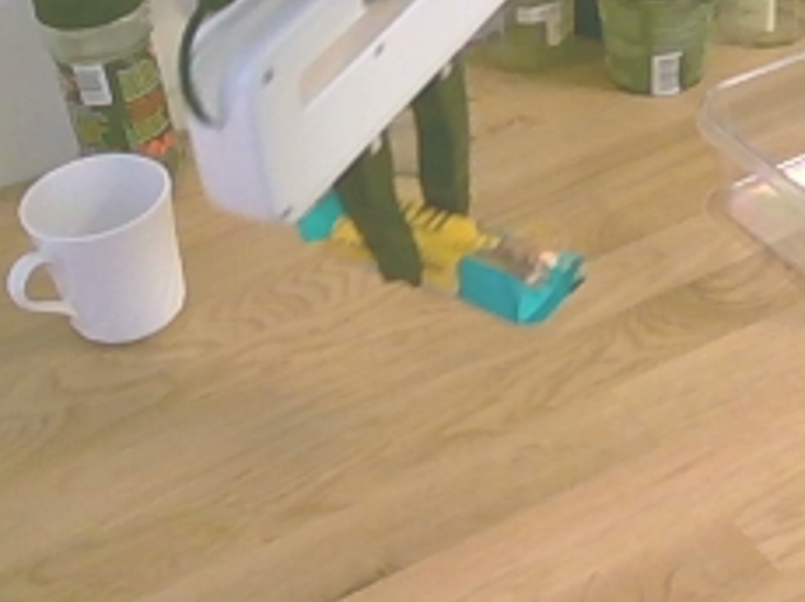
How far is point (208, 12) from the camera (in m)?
0.47
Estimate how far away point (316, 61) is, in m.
0.51
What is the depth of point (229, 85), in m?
0.48
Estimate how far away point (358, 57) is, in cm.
52.4
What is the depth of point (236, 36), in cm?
48.0
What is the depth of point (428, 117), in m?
0.61
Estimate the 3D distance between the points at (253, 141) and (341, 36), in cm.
5.7
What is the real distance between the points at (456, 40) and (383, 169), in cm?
6.3
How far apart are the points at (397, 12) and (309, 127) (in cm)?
6.5
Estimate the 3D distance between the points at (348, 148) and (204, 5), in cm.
9.1
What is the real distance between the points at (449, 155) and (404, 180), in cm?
3.8
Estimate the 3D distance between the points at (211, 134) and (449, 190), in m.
0.16
